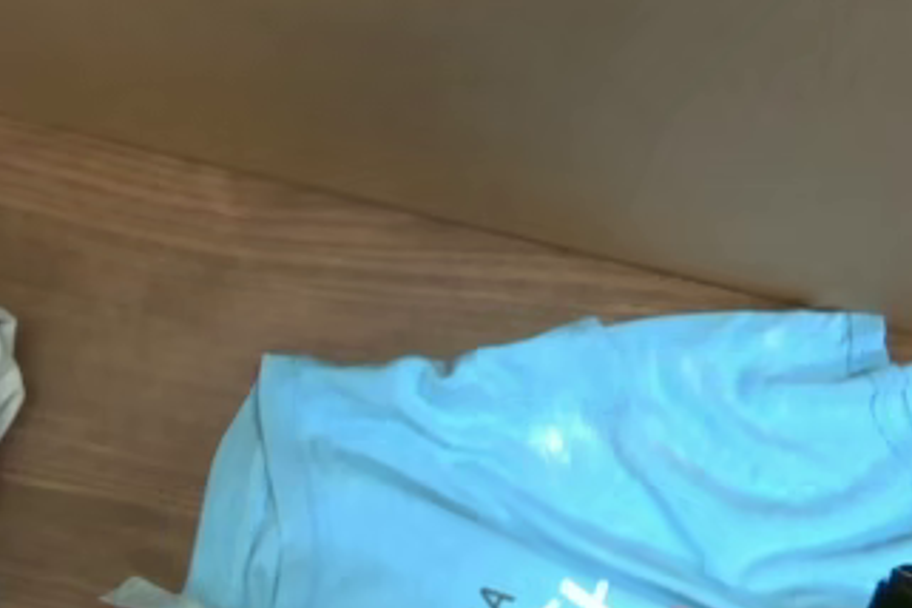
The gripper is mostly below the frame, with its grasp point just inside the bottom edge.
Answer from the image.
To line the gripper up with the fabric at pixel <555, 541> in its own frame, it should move 5.3 cm right and 21.4 cm down.
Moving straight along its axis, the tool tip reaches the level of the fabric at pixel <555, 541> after 24.3 cm.
